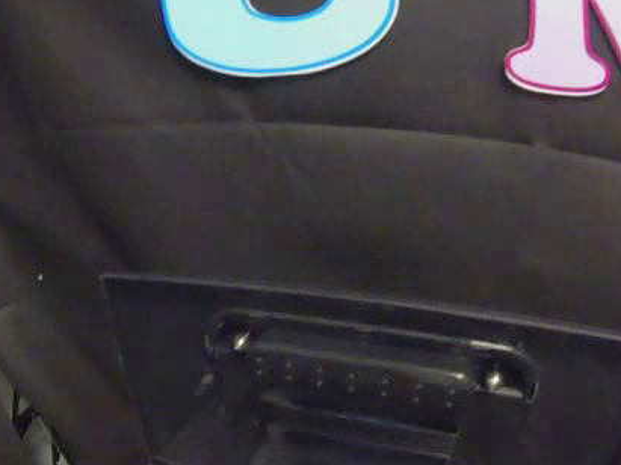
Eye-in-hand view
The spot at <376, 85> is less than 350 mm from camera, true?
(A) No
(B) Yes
(A)
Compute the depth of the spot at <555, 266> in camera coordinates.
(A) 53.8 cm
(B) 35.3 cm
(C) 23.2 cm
(A)
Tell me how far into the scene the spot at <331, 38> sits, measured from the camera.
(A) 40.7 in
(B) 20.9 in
(B)
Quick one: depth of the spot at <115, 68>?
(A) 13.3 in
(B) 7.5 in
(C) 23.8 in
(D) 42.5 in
(C)
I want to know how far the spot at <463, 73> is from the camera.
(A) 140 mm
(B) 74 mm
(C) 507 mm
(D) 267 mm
(C)
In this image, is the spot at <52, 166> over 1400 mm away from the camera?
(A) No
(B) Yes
(A)
